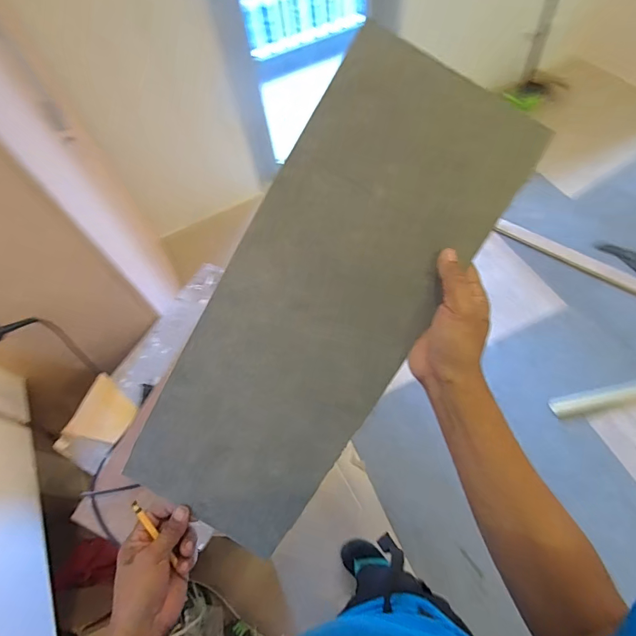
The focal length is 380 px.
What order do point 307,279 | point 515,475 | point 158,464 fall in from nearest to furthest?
point 515,475 < point 307,279 < point 158,464

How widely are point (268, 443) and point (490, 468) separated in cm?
23.2

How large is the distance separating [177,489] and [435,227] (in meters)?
0.426

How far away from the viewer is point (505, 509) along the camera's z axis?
1.109ft

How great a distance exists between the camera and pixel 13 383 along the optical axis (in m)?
0.898

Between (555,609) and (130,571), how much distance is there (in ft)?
1.374

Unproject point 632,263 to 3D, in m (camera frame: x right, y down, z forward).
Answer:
(1.352, -0.236, 1.599)

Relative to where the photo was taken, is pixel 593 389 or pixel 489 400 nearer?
pixel 489 400

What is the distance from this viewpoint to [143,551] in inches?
17.68

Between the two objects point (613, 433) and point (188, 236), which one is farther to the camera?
point (188, 236)

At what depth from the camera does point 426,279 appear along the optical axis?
0.382 meters

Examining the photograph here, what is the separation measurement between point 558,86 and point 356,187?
227.8 centimetres

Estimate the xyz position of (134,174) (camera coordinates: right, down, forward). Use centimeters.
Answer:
(-77.0, -60.5, 162.1)

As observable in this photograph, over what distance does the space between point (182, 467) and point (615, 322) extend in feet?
5.733

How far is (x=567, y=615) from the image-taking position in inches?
12.36

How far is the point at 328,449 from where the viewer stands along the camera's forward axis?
1.424 ft

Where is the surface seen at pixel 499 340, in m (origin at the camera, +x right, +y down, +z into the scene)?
(0.758, 0.092, 1.579)

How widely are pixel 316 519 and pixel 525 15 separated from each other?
239.0 centimetres

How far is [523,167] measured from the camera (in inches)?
13.78

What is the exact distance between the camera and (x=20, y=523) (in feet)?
2.551

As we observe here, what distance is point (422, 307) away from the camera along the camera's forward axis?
38.9 cm

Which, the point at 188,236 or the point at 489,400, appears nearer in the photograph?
the point at 489,400

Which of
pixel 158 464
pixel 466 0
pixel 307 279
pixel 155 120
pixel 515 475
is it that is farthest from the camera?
pixel 466 0
